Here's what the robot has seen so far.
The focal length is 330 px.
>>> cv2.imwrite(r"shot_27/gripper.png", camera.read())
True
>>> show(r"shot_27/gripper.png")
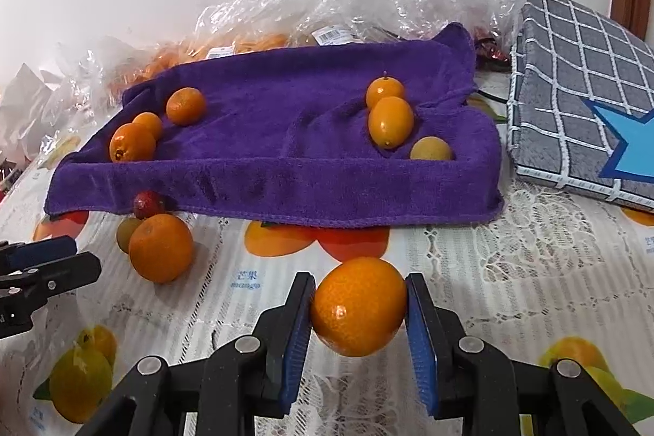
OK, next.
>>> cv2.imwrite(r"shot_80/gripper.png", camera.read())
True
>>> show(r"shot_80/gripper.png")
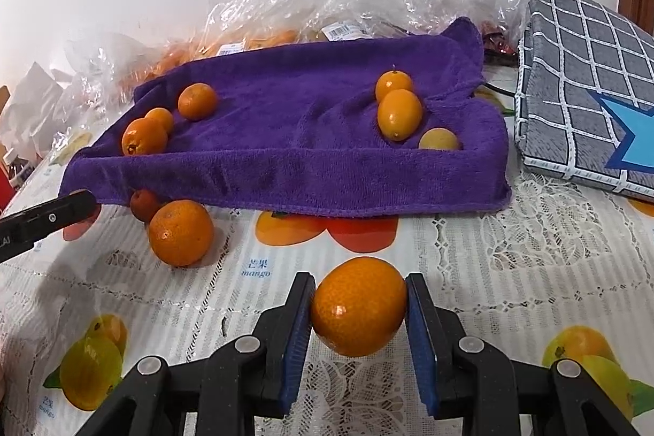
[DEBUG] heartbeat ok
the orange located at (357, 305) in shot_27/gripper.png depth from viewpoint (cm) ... 9.9
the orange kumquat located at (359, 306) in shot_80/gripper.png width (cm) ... 3.0
